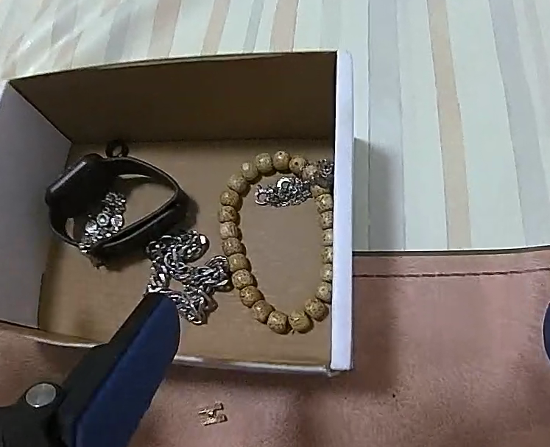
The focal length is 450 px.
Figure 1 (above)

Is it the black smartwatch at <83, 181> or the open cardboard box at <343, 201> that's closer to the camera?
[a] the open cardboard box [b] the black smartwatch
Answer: a
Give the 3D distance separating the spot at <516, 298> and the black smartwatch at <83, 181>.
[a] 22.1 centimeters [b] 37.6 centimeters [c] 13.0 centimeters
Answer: a
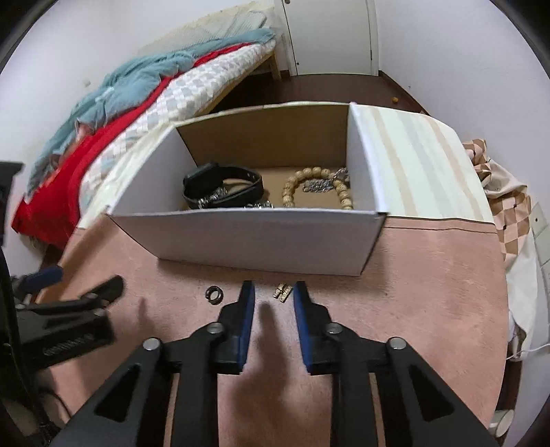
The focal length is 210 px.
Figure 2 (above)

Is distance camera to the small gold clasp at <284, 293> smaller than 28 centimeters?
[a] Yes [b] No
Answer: a
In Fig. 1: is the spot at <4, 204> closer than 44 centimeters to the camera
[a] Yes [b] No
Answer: a
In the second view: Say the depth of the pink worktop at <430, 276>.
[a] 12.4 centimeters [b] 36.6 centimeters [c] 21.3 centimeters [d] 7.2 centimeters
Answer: a
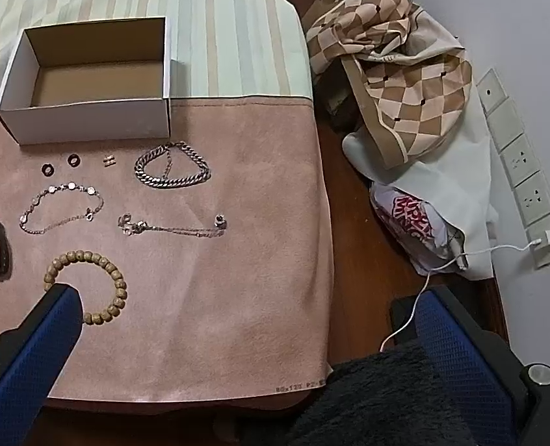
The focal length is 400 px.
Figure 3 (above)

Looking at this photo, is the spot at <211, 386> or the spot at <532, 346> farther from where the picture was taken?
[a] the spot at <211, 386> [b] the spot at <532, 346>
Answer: b
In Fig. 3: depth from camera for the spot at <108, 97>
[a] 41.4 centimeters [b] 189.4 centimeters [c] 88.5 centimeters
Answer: a
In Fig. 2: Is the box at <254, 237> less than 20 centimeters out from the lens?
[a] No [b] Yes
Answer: b
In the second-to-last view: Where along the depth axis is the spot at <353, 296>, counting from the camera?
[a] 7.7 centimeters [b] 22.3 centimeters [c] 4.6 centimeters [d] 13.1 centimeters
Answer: d
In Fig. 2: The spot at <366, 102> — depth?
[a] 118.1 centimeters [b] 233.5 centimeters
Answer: a
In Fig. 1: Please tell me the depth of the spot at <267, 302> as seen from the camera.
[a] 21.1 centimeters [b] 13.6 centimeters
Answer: a
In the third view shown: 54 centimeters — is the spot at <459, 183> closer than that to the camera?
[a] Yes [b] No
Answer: b
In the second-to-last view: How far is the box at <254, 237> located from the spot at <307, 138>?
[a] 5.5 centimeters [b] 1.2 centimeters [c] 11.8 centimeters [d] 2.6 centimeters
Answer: c
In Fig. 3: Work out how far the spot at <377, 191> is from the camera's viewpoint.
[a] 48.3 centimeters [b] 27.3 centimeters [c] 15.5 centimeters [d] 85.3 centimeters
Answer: d
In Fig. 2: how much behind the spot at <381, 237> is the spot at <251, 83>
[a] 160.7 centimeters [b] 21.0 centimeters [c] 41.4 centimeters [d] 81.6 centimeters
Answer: a
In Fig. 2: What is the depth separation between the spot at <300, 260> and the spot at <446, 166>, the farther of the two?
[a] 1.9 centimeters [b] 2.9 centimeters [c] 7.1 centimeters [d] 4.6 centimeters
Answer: d
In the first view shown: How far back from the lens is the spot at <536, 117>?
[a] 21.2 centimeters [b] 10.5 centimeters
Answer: a
